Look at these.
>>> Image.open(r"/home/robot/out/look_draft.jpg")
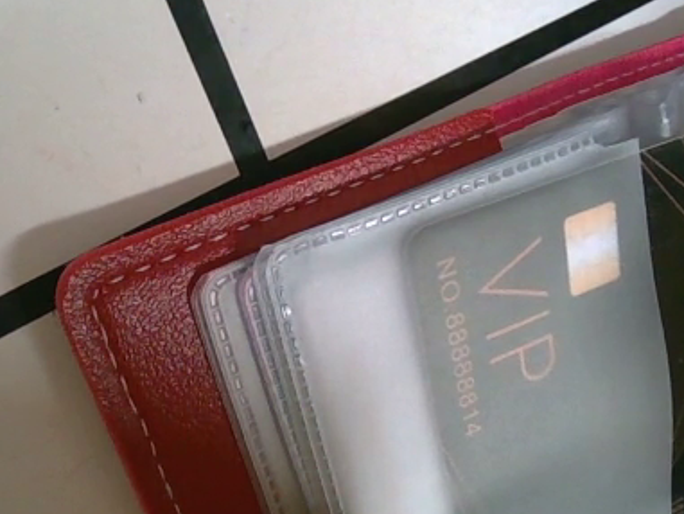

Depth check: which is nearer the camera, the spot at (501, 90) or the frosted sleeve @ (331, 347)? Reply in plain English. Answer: The closer one is the frosted sleeve @ (331, 347).
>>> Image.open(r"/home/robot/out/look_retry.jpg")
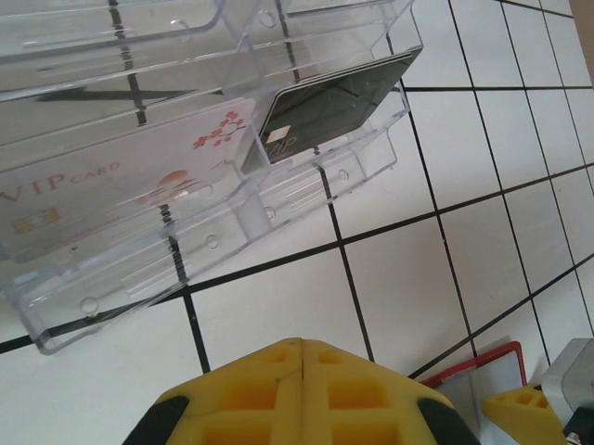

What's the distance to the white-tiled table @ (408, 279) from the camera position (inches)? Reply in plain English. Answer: 10 inches.
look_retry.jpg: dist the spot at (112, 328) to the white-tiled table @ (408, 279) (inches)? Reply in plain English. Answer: Around 7 inches, point to point.
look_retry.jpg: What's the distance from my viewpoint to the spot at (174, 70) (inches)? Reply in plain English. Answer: That's 8 inches.
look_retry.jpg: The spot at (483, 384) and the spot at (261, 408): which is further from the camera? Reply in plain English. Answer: The spot at (483, 384) is more distant.
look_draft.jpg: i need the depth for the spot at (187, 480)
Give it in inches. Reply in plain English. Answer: About 3 inches from the camera.
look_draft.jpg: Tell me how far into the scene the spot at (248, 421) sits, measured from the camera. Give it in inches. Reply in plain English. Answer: Around 3 inches.
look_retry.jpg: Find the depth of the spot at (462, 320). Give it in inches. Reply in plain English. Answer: 11 inches from the camera.
